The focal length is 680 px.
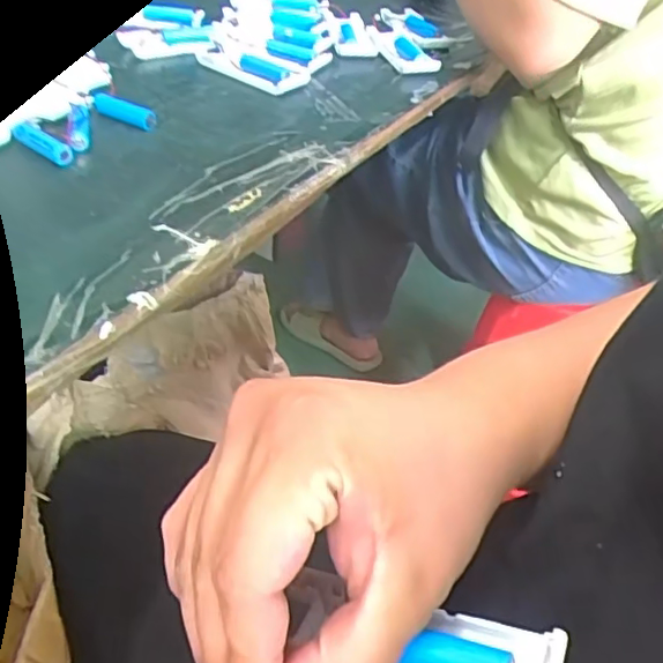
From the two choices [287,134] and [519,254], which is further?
[519,254]

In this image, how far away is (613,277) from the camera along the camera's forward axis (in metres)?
0.813

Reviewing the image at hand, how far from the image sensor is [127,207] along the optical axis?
0.427 metres

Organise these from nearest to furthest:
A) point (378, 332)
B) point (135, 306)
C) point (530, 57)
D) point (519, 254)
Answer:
1. point (135, 306)
2. point (530, 57)
3. point (519, 254)
4. point (378, 332)

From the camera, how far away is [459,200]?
2.779 ft

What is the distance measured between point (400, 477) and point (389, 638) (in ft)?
0.155

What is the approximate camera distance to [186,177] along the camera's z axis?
46.8 cm

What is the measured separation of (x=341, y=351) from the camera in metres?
1.505

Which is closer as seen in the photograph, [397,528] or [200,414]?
[397,528]

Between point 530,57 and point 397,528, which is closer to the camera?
point 397,528

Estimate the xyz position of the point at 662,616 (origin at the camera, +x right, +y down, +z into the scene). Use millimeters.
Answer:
(96, 82, 198)

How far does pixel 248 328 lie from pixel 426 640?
0.451m

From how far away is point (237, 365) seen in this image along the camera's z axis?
70.0cm

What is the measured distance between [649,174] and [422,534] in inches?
25.27

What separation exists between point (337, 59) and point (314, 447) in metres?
0.562

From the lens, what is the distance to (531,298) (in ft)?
2.845

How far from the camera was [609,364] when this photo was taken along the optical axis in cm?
25.2

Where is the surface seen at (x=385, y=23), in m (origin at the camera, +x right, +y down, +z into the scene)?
(0.059, -0.336, 0.745)

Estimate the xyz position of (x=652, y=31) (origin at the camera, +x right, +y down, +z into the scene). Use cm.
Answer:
(29.1, -27.2, 62.1)

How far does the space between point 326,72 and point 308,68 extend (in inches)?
0.74

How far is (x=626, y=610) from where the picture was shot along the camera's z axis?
0.208 metres

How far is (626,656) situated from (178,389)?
1.774 ft

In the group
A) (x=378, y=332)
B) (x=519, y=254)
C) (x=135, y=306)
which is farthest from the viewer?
(x=378, y=332)
